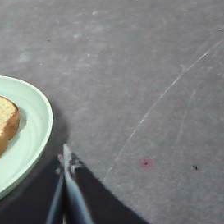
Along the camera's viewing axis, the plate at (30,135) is 0.33m out.
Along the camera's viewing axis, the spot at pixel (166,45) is 0.46m out.
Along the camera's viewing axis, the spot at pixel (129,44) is 0.47m out.
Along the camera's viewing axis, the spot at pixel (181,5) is 0.56m out.
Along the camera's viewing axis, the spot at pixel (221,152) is 0.30m out.
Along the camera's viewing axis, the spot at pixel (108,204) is 0.10m out.
